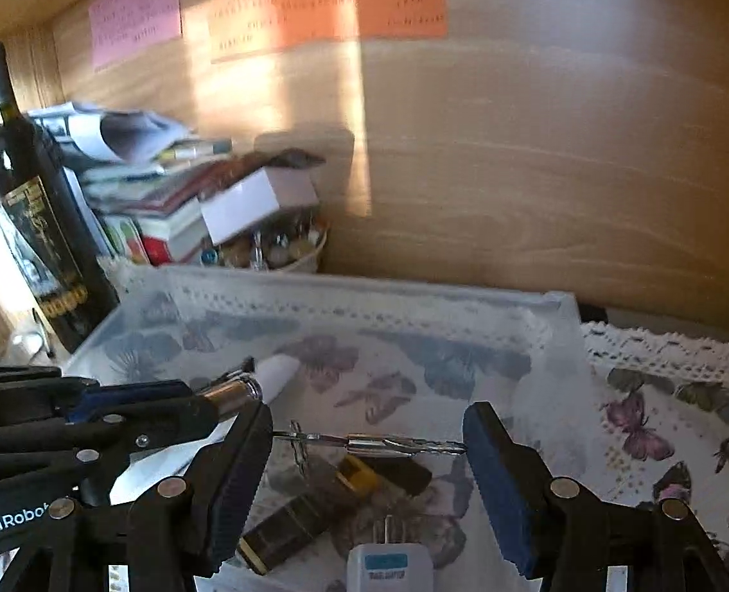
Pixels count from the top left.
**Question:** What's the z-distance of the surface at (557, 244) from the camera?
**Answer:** About 29.4 centimeters.

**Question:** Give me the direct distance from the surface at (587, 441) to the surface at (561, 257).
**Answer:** About 16.2 centimeters.

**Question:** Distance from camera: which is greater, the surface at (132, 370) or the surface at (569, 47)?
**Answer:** The surface at (132, 370).

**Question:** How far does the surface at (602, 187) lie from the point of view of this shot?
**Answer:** About 25.4 centimeters.

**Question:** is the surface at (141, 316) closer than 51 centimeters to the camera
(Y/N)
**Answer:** Y.

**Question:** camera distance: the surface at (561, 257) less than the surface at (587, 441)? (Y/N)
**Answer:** N.

